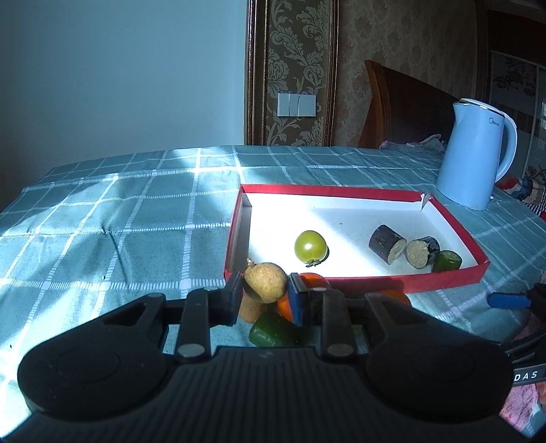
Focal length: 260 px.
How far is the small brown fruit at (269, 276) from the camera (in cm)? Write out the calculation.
True size: about 2.1 cm
Edges: (253, 291), (280, 267)
Apparent size = sqrt((280 - 253)^2 + (291 - 267)^2) = 36 px
Distance from the camera = focal length * true size / apparent size = 260 * 2.1 / 36 = 15.2 cm
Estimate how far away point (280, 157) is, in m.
0.601
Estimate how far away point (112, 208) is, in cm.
35.9
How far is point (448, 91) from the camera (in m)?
1.462
